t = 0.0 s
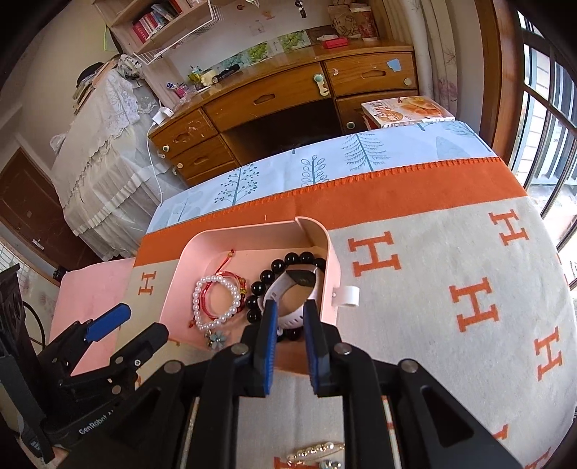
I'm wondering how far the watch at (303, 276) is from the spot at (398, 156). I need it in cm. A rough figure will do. 22 centimeters
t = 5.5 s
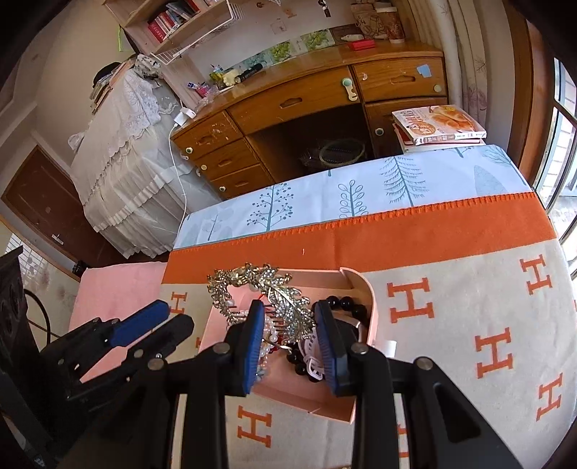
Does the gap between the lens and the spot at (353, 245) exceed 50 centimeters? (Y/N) N
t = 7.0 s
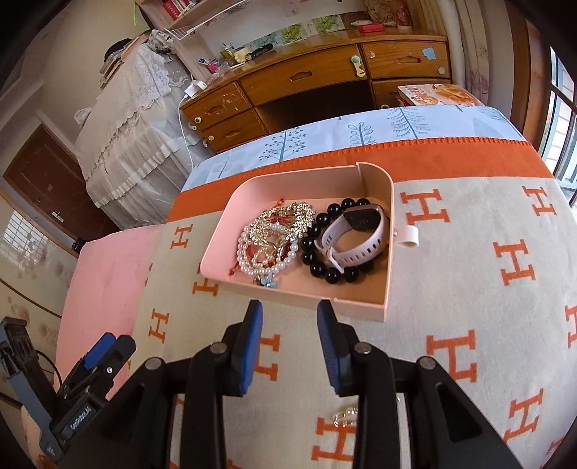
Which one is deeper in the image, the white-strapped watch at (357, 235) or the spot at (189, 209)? the spot at (189, 209)
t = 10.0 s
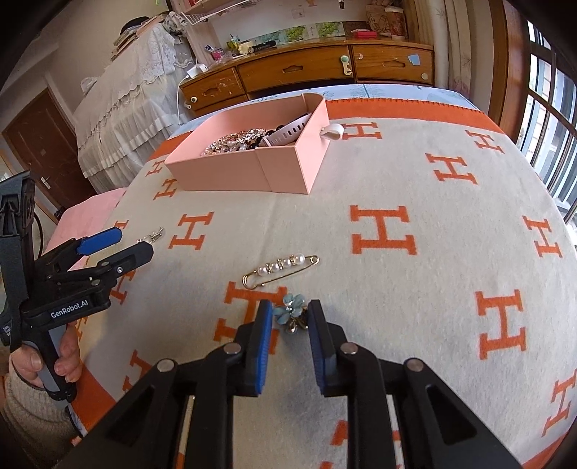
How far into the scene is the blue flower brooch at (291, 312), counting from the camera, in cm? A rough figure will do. 13 centimeters
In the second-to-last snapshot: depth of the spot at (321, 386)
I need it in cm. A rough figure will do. 16 centimeters
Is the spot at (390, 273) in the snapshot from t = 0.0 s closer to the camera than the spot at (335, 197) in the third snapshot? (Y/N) Y
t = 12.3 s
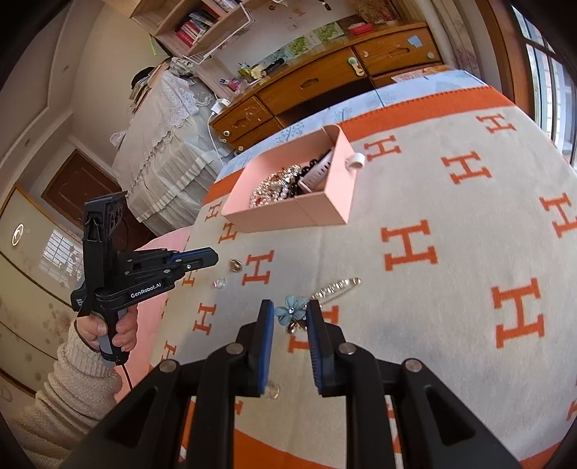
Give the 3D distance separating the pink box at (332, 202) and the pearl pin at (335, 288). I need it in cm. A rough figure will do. 8 centimeters
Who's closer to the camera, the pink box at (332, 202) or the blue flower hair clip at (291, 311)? the blue flower hair clip
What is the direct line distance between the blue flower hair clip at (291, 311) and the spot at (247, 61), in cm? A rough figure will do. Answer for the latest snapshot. 160 centimeters
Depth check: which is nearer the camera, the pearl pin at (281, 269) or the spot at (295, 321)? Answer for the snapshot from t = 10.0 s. the spot at (295, 321)
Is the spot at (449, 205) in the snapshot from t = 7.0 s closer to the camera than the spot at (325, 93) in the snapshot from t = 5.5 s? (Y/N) Y
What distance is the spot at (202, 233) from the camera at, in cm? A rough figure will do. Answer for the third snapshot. 31 centimeters
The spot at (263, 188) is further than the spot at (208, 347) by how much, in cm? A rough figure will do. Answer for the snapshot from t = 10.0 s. 7 centimeters
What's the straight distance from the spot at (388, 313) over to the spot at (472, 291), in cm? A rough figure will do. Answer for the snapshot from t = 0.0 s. 9 centimeters
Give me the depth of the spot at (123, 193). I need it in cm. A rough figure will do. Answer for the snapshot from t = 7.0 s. 127 centimeters
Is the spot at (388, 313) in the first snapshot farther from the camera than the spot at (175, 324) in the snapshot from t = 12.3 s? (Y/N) N
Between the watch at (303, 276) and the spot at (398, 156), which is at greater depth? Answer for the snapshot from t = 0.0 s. the spot at (398, 156)
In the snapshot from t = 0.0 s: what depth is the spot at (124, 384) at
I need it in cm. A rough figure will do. 8 centimeters
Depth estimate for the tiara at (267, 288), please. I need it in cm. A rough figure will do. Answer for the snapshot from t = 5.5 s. 12 centimeters
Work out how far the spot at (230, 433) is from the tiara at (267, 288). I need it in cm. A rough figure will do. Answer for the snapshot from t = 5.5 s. 22 centimeters
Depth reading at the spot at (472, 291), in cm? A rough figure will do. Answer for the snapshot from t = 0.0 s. 15 centimeters
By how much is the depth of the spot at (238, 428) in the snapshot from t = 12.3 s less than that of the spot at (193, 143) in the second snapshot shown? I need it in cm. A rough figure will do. 71 centimeters
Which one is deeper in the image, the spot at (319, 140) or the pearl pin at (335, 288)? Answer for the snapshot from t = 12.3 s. the spot at (319, 140)
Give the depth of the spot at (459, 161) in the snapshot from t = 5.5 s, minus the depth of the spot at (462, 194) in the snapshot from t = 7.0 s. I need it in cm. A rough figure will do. 6 centimeters
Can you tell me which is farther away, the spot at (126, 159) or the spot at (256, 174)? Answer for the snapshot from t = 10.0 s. the spot at (126, 159)
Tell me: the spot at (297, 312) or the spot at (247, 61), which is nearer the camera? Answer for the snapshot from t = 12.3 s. the spot at (297, 312)
